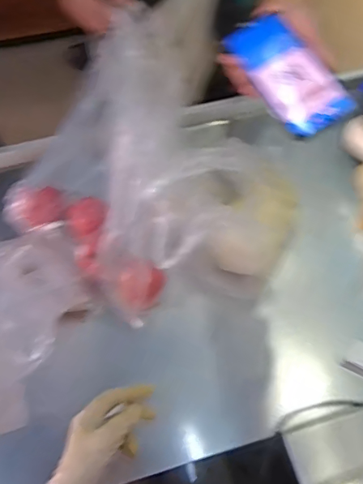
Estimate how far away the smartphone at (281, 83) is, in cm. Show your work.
Edges: (244, 23), (329, 126)
Real size across the line of sight ≈ 15.6 cm
Size in pixels = √((329 − 244)² + (126 − 23)²) = 134 px
Focal length ≈ 470 px
Depth = focal length × real size / size in pixels = 470 × 15.6 / 134 = 54.7 cm
